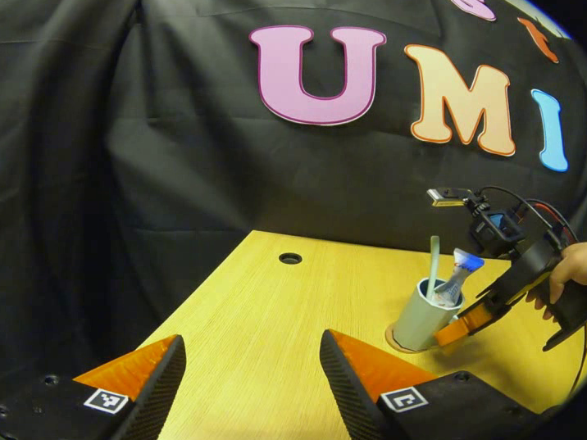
Please determine whether the surface at (211, 156) is closer to the camera than the surface at (375, 403). Reply YES or NO.
NO
What's the depth of the surface at (350, 177) in this frame?
Looks like 64.2 centimeters.
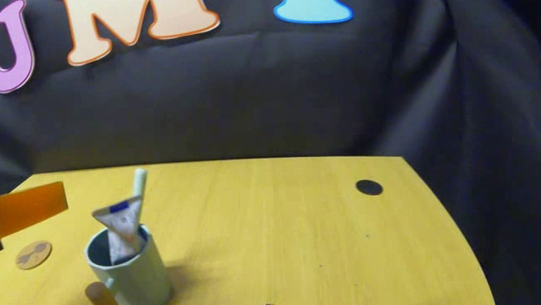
Please determine whether the surface at (216, 213) is closer to the camera than the surface at (89, 133). Reply YES or NO.
YES
What's the depth of the surface at (313, 46) in this frame?
Looks like 53.1 centimeters.
